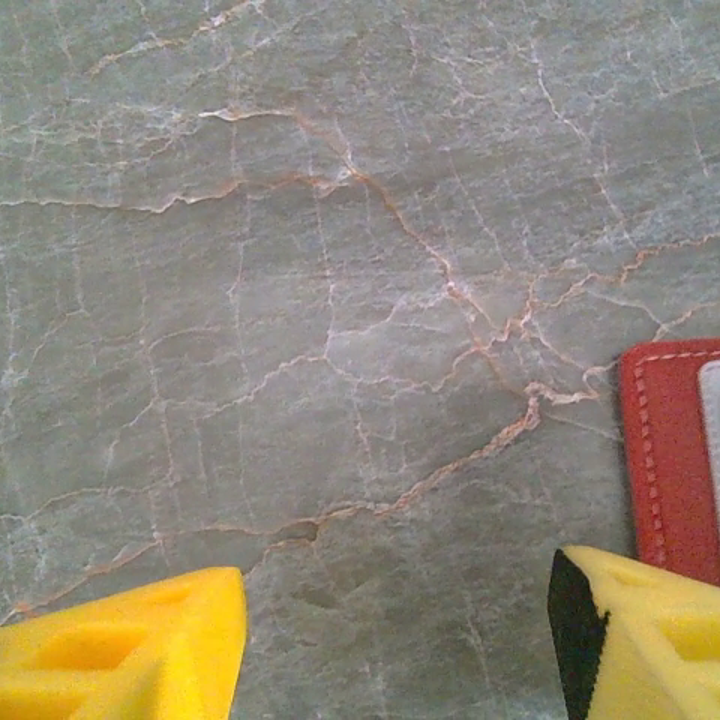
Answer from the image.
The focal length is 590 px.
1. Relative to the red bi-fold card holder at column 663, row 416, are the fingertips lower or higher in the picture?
Lower
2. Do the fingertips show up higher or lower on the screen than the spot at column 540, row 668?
Higher
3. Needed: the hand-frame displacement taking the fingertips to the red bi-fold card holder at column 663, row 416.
Right: 5.3 cm / up: 1.1 cm / forward: 3.2 cm
